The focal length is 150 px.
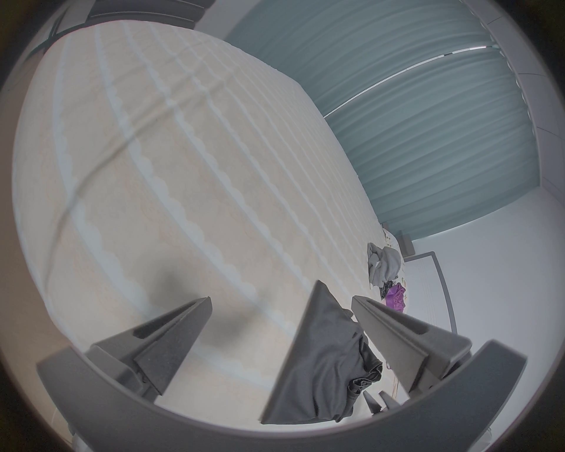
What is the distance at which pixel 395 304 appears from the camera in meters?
0.561

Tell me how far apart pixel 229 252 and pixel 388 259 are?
2.031 feet

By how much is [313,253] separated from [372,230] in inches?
28.82

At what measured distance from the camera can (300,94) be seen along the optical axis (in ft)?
2.541

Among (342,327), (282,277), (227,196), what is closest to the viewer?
(227,196)

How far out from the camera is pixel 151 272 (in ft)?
0.320

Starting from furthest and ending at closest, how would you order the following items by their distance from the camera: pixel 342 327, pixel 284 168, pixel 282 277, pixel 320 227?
pixel 320 227
pixel 284 168
pixel 342 327
pixel 282 277

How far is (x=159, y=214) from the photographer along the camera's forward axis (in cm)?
11.7

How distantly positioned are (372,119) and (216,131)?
150.2cm

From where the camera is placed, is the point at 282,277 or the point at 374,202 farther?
the point at 374,202

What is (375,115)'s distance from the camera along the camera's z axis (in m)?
1.041

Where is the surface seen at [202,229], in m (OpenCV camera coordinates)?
(-0.082, 0.004, 0.146)

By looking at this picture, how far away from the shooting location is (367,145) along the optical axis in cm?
122.1

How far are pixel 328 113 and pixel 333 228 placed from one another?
4.548 feet

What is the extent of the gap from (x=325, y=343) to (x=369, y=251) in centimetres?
51.6

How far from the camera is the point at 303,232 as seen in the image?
279 millimetres

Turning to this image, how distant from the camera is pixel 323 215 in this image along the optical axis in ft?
1.201

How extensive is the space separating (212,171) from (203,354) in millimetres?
199

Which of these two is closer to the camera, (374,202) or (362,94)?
(362,94)

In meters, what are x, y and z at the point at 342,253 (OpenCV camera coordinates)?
(0.157, 0.072, 0.381)

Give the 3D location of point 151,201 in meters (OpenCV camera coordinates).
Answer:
(-0.121, -0.023, 0.115)

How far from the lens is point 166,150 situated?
0.441 ft

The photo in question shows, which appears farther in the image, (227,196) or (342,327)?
(342,327)
